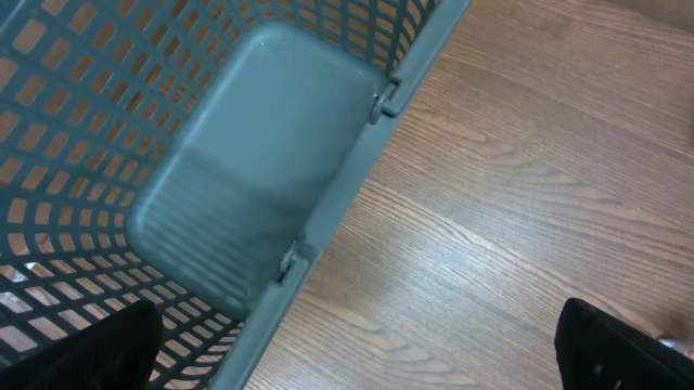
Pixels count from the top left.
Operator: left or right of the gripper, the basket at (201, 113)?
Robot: left
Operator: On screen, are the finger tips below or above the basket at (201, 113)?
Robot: below
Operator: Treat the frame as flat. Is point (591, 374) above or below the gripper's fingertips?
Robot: below
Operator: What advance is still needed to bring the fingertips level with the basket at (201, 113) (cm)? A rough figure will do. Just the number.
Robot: 40
